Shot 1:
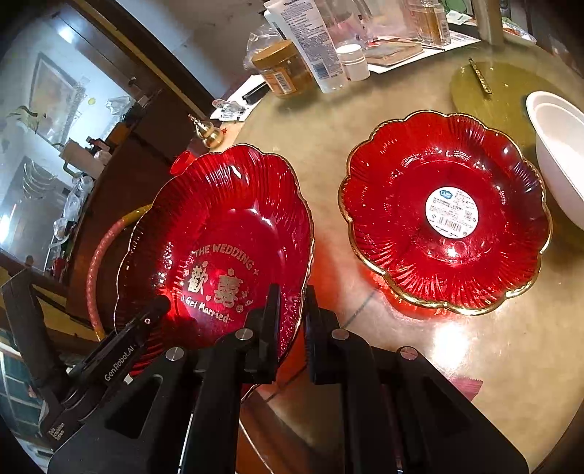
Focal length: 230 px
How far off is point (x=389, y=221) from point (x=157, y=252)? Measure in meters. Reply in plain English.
My estimate is 0.213 metres.

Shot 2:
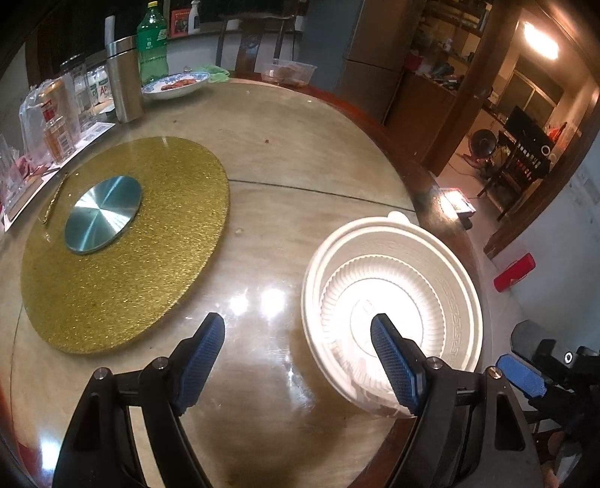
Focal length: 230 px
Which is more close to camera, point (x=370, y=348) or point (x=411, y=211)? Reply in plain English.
The nearer one is point (x=370, y=348).

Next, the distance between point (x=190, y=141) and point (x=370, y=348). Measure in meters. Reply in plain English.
Roughly 0.344 metres in a straight line.

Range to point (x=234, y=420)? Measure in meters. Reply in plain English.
It's about 0.145 metres away.

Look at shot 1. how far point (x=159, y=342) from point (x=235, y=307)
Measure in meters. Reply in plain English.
It comes to 0.087 metres.

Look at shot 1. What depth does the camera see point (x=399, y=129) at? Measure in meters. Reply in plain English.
That's 0.153 metres.

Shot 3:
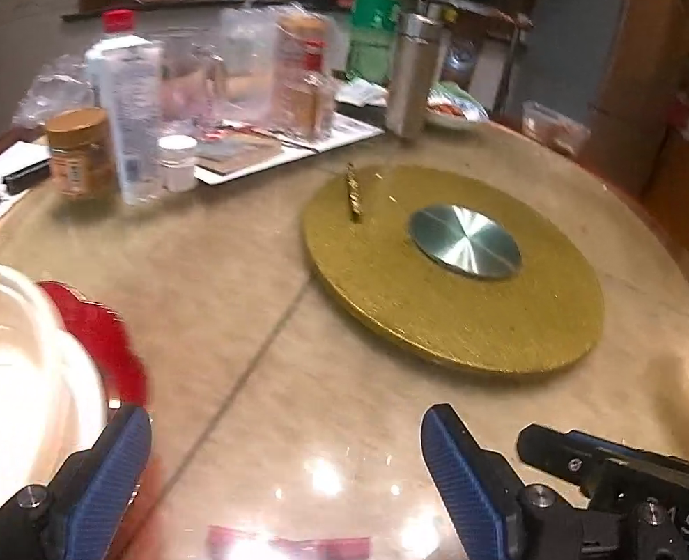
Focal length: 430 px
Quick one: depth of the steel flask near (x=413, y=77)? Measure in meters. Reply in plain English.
Around 0.570 metres.

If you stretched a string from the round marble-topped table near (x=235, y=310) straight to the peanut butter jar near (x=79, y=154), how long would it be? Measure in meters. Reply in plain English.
Approximately 0.216 metres.

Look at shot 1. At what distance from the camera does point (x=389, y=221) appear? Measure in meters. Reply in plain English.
The depth is 0.147 metres.

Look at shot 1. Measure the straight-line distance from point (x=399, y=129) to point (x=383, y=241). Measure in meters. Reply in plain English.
Looks like 0.098 metres.

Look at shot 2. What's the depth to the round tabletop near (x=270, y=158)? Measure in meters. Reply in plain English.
I'd estimate 0.317 metres.

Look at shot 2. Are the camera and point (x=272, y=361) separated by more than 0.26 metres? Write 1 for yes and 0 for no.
0

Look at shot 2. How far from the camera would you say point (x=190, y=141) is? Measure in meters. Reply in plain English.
It's about 0.286 metres away.

